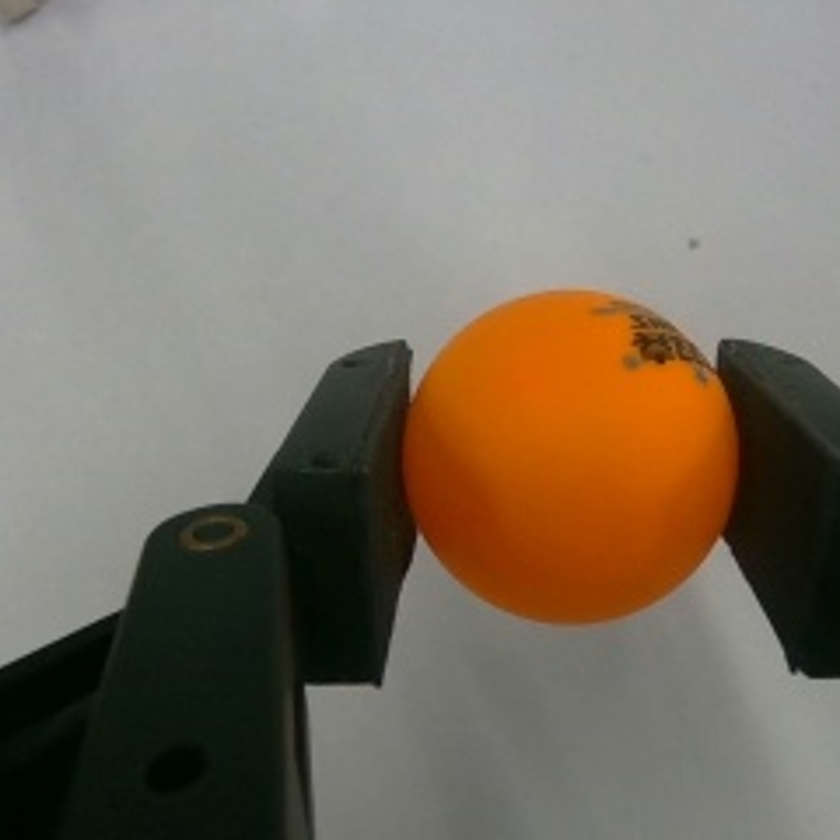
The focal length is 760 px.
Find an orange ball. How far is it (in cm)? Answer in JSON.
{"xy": [568, 439], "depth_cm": 8.4}
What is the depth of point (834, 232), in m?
0.164
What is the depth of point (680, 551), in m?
0.088
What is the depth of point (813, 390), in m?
0.089
